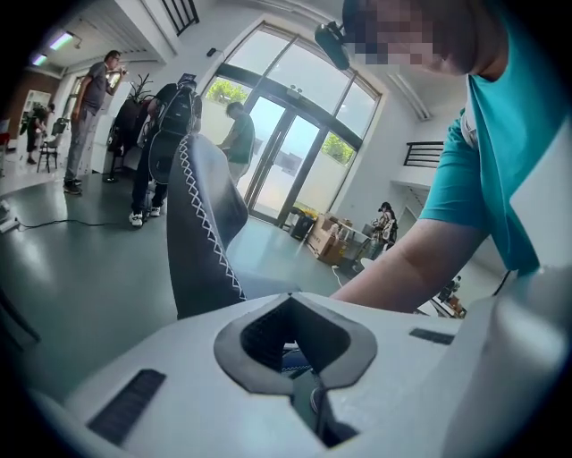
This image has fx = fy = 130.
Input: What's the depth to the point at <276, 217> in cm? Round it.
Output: 294 centimetres.
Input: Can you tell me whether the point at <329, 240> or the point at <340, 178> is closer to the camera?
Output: The point at <329, 240>.
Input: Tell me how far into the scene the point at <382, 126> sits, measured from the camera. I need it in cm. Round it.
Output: 237 centimetres.
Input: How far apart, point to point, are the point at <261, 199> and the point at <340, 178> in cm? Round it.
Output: 187 centimetres.
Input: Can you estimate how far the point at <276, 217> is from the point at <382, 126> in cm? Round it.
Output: 341 centimetres.
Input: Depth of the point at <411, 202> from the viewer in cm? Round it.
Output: 330 centimetres.
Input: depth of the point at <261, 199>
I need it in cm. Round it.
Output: 273 centimetres.
